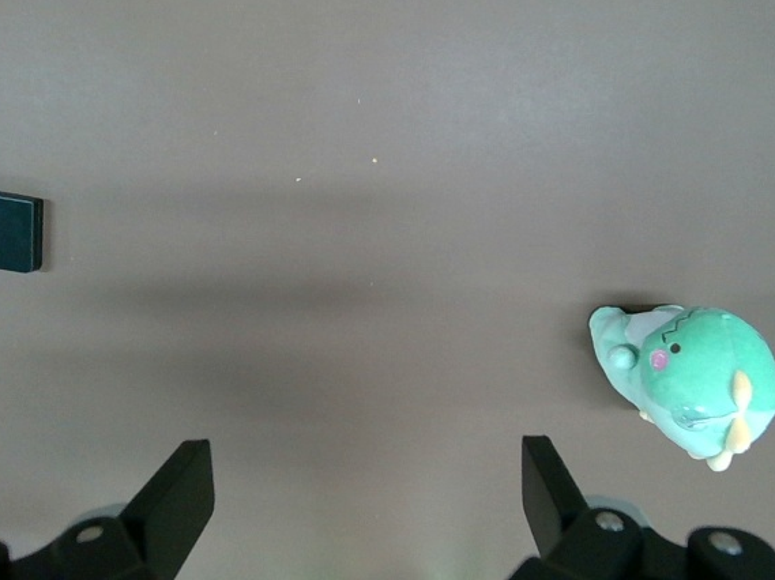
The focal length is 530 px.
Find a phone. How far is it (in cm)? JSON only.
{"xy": [4, 230], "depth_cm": 56.6}
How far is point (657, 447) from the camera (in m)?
0.609
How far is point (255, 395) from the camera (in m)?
0.615
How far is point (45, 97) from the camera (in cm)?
55.0
